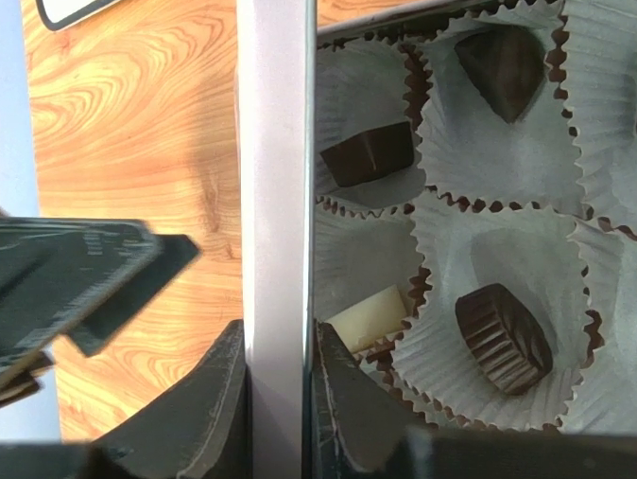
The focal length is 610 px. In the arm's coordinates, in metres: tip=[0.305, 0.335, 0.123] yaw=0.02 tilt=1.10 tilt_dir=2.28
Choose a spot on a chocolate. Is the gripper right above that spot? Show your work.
Chocolate: at (498, 325)
Going straight down, the gripper lands at: (517, 293)
Offset right in the image ≈ -0.004 m
Offset up in the image ≈ -0.012 m
Image right, in the arm's axes = (cos(yaw), sin(yaw)) = (cos(0.02), sin(0.02)) = (1.000, 0.020)
Image up, in the arm's axes = (-sin(yaw), cos(yaw)) = (-0.020, 1.000)
Move = offset right · image right + offset up · image up = -0.004 · (1.000, 0.020) + (-0.012) · (-0.020, 1.000) = (-0.004, -0.012) m
Target = tip + move = (0.305, 0.335) + (-0.004, -0.012) = (0.301, 0.323) m
Length of the move = √((-0.004)² + (-0.012)²) = 0.013 m
Lined up (within 0.02 m)? 0.013 < 0.02, so yes
